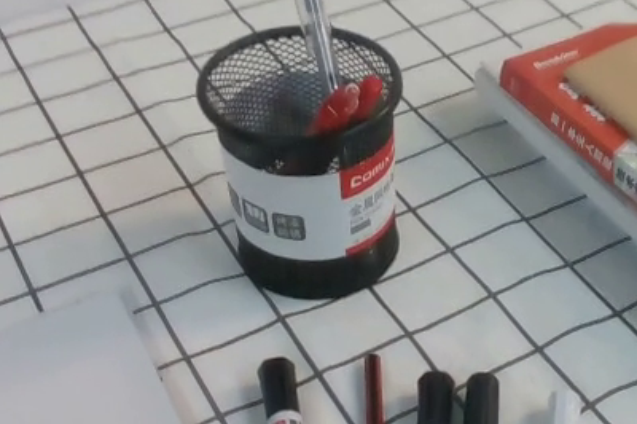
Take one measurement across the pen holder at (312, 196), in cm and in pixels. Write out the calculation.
Physical span: about 12.7 cm
Edges: (299, 29), (299, 297)
Apparent span = 297 - 29 = 268 px
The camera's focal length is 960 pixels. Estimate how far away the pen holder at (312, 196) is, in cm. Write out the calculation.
Depth = focal length * physical span / apparent span = 960 * 12.7 / 268 = 45.5 cm
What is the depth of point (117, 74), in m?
0.606
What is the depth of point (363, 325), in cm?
46.1
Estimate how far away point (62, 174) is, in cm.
53.8
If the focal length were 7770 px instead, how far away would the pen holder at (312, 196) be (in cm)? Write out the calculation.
Depth = focal length * physical span / apparent span = 7770 * 12.7 / 268 = 368.2 cm
